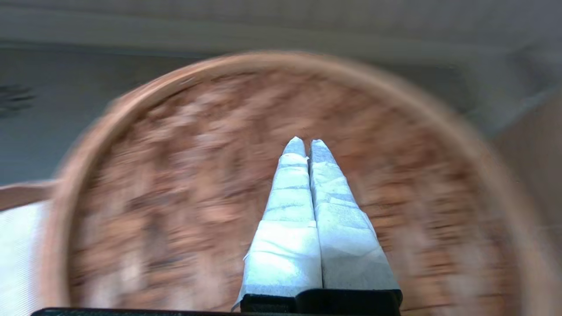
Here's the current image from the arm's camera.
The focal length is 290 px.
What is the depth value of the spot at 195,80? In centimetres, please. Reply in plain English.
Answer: Seen from the camera, the spot at 195,80 lies at a depth of 23.4 centimetres.
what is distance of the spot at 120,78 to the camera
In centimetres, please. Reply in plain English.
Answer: The spot at 120,78 sits 56.1 centimetres from the camera.
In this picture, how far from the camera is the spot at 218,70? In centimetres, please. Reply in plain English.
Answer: The camera is separated from the spot at 218,70 by 24.3 centimetres.
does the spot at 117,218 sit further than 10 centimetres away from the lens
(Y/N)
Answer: Y
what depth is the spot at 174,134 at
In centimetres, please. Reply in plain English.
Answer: From the lens, the spot at 174,134 is about 19.9 centimetres away.
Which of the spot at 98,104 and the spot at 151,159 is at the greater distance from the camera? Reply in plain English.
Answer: Seen from the camera, of the spot at 98,104 and the spot at 151,159 the further one is the spot at 98,104.
